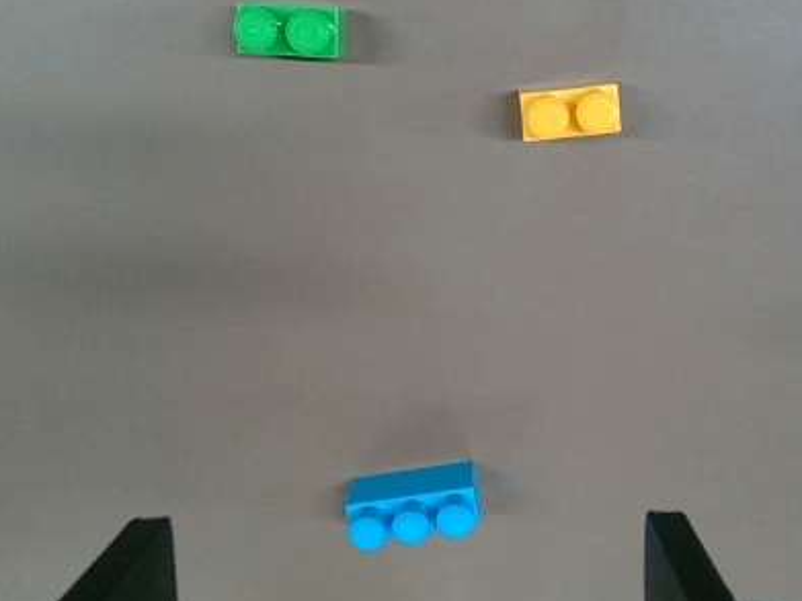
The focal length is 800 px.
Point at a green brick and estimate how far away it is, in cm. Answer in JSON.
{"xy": [282, 29], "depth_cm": 48.4}
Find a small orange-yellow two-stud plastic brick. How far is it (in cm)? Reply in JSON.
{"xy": [577, 111], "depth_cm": 49.6}
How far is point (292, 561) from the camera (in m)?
0.63
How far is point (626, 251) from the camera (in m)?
0.56
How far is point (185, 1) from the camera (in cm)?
52.4
